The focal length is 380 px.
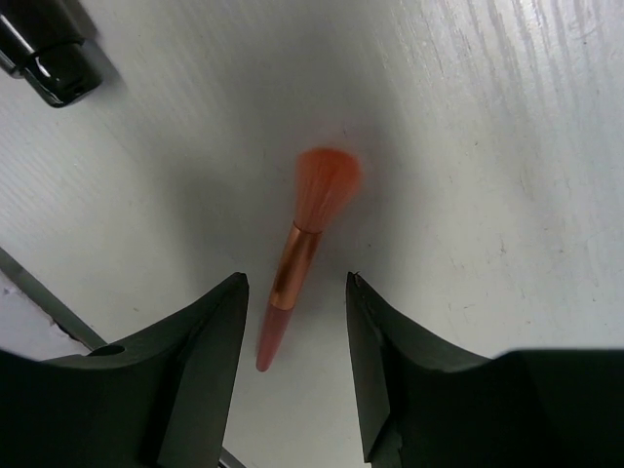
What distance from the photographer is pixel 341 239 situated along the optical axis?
139 millimetres

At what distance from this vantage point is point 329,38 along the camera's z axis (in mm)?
102

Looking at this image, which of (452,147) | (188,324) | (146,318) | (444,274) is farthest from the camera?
(146,318)

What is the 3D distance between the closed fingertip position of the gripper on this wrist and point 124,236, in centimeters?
7.3

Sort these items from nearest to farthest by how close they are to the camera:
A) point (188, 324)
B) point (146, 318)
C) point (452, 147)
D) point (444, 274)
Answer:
1. point (188, 324)
2. point (452, 147)
3. point (444, 274)
4. point (146, 318)

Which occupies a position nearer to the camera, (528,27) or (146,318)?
(528,27)

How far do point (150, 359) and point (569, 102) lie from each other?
0.119 meters

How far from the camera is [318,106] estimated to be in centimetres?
11.3

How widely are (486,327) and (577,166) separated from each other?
0.070m

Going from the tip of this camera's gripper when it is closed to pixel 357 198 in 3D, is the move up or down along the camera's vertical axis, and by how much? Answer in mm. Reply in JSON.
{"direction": "up", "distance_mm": 30}

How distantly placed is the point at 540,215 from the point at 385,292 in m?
0.060

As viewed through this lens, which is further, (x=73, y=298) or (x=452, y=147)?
(x=73, y=298)

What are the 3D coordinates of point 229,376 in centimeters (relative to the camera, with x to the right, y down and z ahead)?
(-2.6, 4.3, 11.9)

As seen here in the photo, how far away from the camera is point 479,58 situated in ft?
0.325

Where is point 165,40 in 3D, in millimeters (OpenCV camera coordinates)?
(-42, -58, 109)

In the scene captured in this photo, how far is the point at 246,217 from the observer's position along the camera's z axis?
0.460 feet

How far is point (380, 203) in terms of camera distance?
0.128 m

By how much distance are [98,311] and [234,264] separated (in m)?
0.085

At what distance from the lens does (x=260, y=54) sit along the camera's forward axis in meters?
0.107

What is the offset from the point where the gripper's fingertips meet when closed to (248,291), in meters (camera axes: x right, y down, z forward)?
(-0.019, 0.004, 0.004)

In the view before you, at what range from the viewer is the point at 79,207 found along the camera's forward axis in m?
0.150

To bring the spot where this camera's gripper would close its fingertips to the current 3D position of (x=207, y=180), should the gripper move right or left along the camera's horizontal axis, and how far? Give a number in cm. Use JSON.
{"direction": "left", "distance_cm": 3.1}

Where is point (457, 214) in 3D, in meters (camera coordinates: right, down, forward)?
(0.048, -0.008, 0.126)

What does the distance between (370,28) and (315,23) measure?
0.014m

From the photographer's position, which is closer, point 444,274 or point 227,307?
point 227,307

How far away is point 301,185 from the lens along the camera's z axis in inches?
4.98

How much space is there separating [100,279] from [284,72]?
0.419 feet
